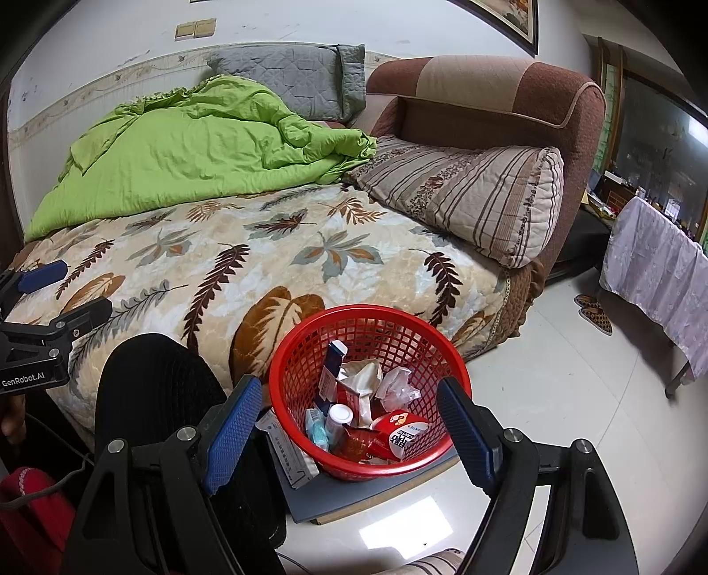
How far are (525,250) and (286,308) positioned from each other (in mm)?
440

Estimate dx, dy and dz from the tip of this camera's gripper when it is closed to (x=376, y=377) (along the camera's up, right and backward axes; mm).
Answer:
(-49, 31, -185)

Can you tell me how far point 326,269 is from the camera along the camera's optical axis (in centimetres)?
41.6

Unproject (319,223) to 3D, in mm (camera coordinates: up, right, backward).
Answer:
(175, -64, -562)

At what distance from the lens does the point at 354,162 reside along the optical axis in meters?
0.765

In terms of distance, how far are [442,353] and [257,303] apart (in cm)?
24.4

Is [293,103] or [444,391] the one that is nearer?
[444,391]

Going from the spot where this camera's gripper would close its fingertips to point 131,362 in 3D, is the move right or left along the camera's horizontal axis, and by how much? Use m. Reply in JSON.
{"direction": "left", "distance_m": 0.210}

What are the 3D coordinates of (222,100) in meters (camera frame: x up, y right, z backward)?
(0.730, -0.453, -0.682)

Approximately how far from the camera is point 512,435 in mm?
69

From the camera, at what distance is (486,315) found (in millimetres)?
497

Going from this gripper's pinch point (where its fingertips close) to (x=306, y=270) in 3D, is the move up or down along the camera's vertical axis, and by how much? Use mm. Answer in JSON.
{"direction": "up", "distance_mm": 89}

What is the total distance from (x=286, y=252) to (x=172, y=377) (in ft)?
0.954

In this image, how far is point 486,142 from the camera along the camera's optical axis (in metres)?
0.598

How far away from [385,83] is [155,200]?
38.87 inches

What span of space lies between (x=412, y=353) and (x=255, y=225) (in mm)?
415

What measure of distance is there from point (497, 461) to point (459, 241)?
546mm

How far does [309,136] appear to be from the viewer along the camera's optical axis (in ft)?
2.364

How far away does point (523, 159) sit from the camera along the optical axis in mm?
445

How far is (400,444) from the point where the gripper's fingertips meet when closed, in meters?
0.204

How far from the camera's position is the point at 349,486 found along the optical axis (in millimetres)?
326

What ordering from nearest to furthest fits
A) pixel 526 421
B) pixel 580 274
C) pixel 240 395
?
pixel 240 395, pixel 526 421, pixel 580 274

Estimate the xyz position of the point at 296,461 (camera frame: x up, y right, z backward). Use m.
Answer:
(-0.212, -0.072, -0.320)

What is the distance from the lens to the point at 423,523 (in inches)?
18.02

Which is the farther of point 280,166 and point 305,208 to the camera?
point 280,166

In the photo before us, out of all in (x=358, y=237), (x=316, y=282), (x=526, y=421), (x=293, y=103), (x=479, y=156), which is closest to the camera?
(x=316, y=282)

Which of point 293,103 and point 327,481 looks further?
point 293,103
